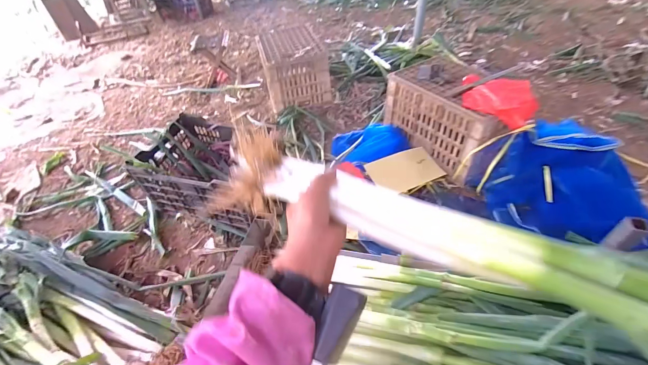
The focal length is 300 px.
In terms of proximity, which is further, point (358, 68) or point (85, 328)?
point (358, 68)

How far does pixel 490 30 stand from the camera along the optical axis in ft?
7.300

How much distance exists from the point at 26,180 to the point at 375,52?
1984 millimetres

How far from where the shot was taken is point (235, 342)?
24.3cm

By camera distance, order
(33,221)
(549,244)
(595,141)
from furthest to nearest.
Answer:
(33,221), (595,141), (549,244)

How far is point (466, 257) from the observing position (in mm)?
304

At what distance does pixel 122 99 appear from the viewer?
6.250 ft

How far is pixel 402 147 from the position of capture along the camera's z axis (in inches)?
49.90

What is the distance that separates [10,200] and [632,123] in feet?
9.132

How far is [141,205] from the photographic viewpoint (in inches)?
47.99

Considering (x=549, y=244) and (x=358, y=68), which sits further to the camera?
(x=358, y=68)

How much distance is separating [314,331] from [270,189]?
0.180m

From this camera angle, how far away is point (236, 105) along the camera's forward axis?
174.3 cm

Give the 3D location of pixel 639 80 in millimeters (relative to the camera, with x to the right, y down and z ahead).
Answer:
(1762, -572, 1614)

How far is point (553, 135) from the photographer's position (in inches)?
41.32

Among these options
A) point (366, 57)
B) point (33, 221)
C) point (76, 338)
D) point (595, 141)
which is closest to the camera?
point (76, 338)

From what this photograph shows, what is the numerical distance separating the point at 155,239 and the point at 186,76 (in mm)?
1388

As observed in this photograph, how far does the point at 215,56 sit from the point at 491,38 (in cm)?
195.0

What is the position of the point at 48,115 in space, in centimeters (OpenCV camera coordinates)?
(-163.4, -39.7, 177.8)

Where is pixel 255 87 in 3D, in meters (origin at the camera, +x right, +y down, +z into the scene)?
(-0.424, -0.590, 1.833)

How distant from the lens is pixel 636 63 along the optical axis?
1666 millimetres

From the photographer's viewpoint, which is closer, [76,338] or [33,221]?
[76,338]

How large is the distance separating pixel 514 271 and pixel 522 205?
924mm
